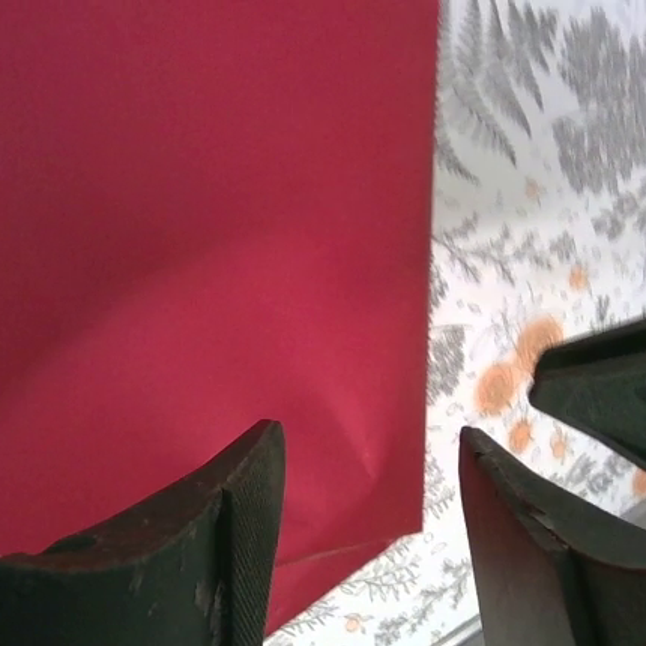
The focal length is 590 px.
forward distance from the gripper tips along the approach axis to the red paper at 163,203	9.7 centimeters
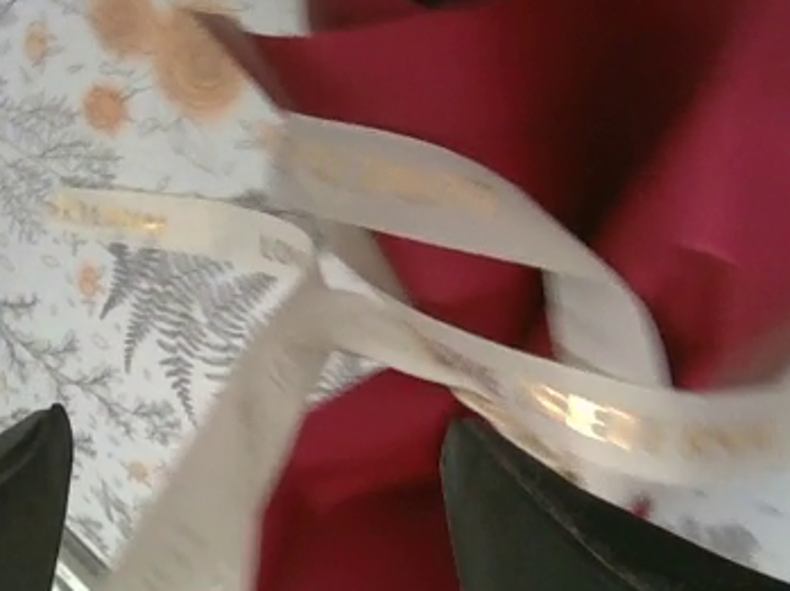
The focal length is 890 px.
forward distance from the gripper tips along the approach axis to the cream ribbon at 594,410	4.7 centimeters
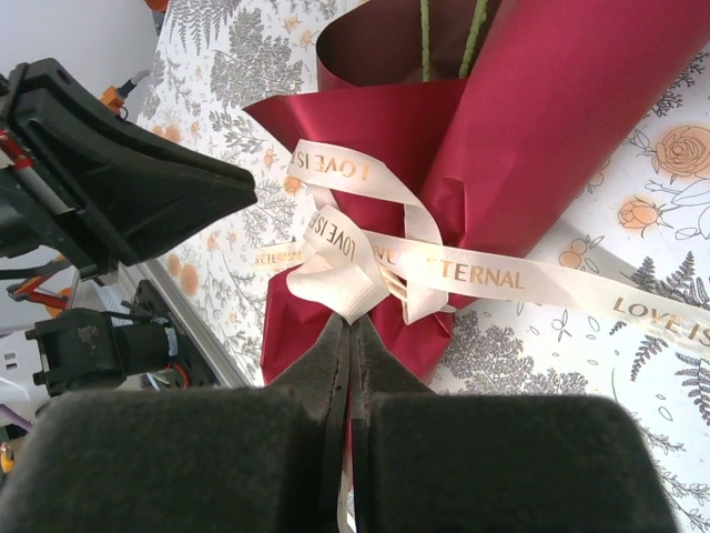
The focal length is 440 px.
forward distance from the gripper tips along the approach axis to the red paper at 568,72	10.5 centimeters
